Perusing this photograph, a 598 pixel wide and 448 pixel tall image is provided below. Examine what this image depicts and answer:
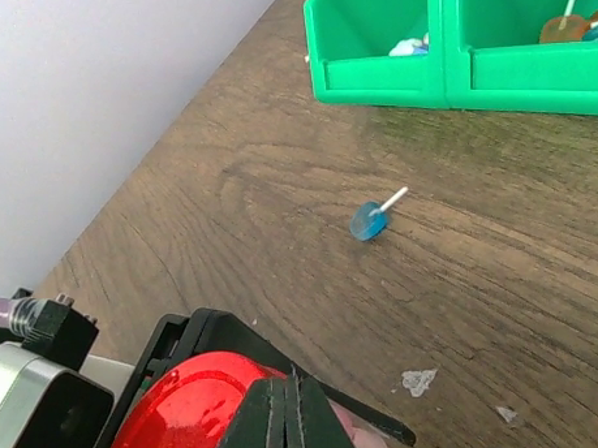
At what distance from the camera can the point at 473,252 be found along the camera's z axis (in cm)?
24.7

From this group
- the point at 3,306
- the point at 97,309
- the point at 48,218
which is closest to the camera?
the point at 3,306

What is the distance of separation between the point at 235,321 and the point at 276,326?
118 millimetres

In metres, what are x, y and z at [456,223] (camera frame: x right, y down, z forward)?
(0.080, 0.000, 0.262)

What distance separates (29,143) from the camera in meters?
0.611

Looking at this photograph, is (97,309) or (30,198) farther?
(30,198)

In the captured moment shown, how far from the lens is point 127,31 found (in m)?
0.626

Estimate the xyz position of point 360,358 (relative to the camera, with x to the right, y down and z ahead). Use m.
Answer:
(0.030, 0.067, 0.253)

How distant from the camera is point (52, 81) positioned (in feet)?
1.977

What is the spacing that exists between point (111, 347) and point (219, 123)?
0.824 ft

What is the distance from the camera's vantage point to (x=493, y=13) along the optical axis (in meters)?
0.259

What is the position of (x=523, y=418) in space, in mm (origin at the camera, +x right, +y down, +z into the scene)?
(83, 73, 192)

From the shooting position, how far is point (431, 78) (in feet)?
0.895

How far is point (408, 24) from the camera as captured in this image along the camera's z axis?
15.08 inches

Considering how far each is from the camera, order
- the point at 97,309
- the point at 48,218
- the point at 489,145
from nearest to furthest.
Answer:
1. the point at 489,145
2. the point at 97,309
3. the point at 48,218

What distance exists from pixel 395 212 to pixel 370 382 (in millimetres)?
99

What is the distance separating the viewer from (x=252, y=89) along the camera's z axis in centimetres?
52.9

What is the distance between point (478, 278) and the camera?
0.776 feet

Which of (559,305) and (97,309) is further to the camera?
(97,309)

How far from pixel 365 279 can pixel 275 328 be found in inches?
2.53

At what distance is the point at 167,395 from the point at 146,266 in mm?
347

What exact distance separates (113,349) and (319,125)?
249mm
